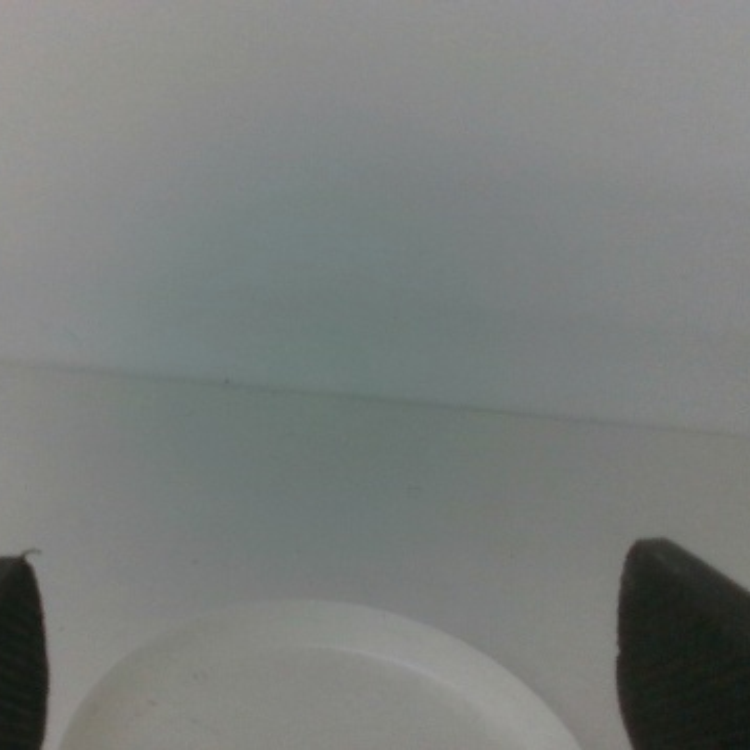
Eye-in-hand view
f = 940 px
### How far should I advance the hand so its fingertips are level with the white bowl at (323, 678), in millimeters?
224

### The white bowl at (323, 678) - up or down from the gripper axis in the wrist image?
down

